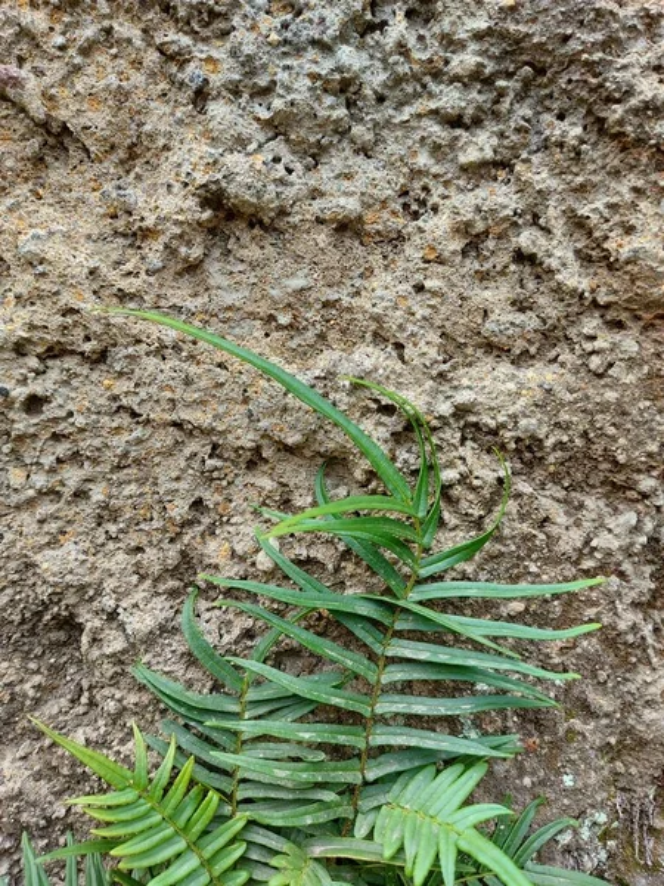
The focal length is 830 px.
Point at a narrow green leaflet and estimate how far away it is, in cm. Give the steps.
Location: (297, 390)
Edges: (114, 307), (409, 490)
Apparent size = sqrt((409 - 114)**2 + (490 - 307)**2) = 347 px
Real size ~ 9.9 cm
Depth = focal length * real size / apparent size = 830 * 9.9 / 347 = 23.7 cm
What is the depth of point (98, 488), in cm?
27.9
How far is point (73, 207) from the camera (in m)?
0.28
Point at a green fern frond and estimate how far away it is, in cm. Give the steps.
Location: (157, 820)
Edges: (34, 721), (245, 879)
Apparent size = sqrt((245 - 34)**2 + (879 - 721)**2) = 264 px
Real size ~ 7.6 cm
Depth = focal length * real size / apparent size = 830 * 7.6 / 264 = 23.9 cm
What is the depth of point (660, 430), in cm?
26.8
